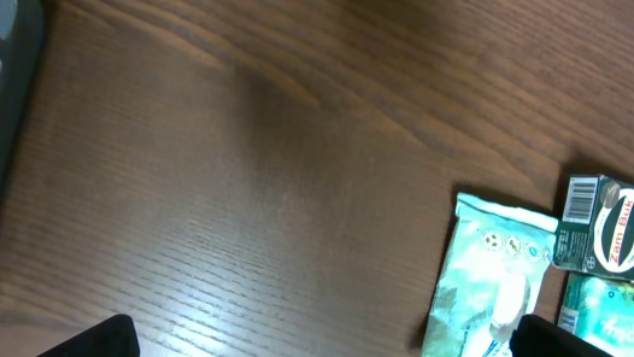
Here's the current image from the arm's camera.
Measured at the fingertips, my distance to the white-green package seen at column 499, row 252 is 7.4 inches.
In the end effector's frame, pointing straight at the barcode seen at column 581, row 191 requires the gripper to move down.
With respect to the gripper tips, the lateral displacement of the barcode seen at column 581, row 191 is 6.8 inches to the right.
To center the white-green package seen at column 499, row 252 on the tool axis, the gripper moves 4.4 inches to the right and 2.6 inches down.
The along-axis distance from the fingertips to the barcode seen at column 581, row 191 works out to 6.5 inches.
